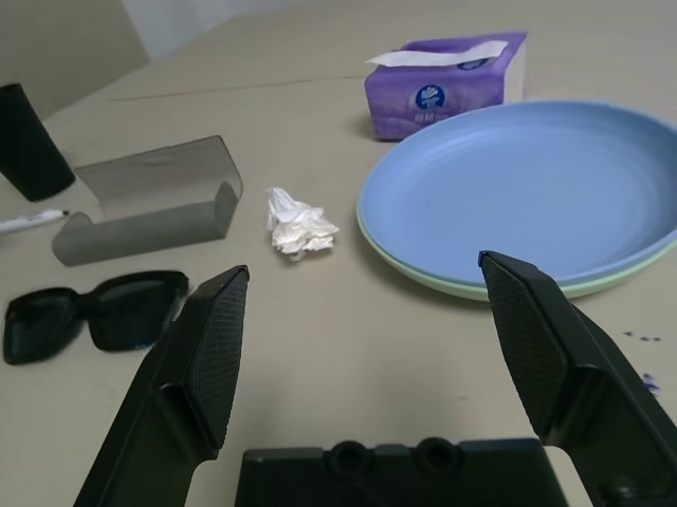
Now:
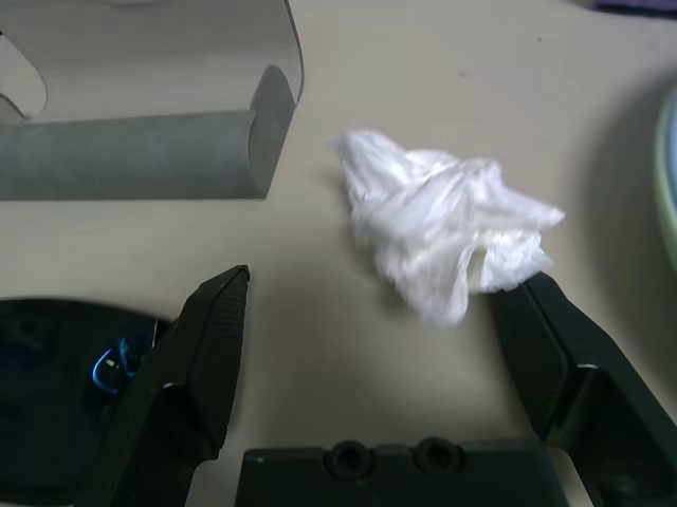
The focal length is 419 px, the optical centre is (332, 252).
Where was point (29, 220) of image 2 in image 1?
[106, 266]
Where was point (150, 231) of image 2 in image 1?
[170, 260]
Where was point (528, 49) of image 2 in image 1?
[348, 161]
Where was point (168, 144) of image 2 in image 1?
[179, 218]
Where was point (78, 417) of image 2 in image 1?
[149, 323]
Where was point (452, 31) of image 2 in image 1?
[314, 157]
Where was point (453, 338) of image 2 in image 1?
[303, 271]
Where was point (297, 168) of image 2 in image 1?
[239, 225]
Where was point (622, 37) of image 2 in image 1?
[389, 151]
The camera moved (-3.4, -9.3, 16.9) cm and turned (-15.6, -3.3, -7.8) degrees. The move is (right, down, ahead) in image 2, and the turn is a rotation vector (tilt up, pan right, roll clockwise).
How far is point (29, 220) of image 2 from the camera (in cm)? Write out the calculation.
In image 1: (106, 266)
Lens distortion: small
With the camera's turn undone = (106, 266) rotated by (15.6, 3.3, 7.8) degrees = (136, 122)
Disparity in x = 136 - 29 = 107 px
Pixels from centre = 136 - 332 = -196 px
Depth = (focal length · move right - pixels from centre · move ahead) / disparity = (419 · (-3.4) - (-196) · 16.9) / 107 = (-1424.6 - (-3312.4)) / 107 = 1887.8 / 107 = 17.6 cm
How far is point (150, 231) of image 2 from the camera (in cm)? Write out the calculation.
In image 1: (170, 260)
Lens distortion: small
With the camera's turn undone = (170, 260) rotated by (15.6, 3.3, 7.8) degrees = (200, 124)
Disparity in y = 124 - 231 = -107 px
Pixels from centre = 124 - 252 = -128 px
Depth = (focal length · move down - pixels from centre · move ahead) / disparity = (419 · (-9.3) - (-128) · 16.9) / (-107) = (-3896.7 - (-2163.2)) / (-107) = -1733.5 / (-107) = 16.2 cm
